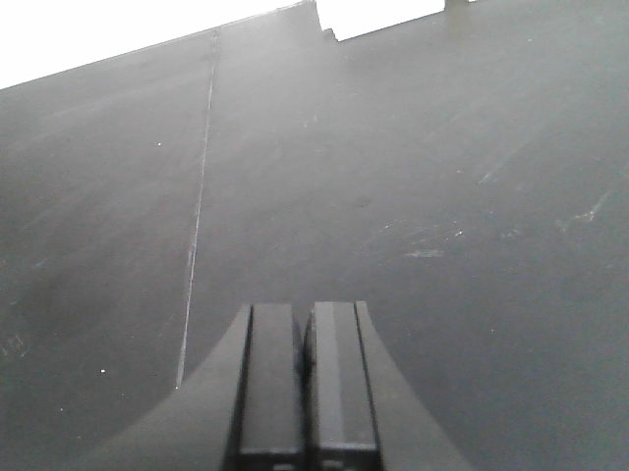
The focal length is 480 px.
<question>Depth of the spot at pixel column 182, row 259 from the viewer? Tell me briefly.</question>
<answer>342 millimetres.</answer>
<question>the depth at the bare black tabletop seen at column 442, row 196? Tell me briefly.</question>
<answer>About 323 millimetres.</answer>
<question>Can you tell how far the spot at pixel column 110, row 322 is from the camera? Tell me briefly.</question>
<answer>Roughly 310 millimetres.</answer>
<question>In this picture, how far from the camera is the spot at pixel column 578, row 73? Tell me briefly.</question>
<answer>Maybe 399 millimetres.</answer>
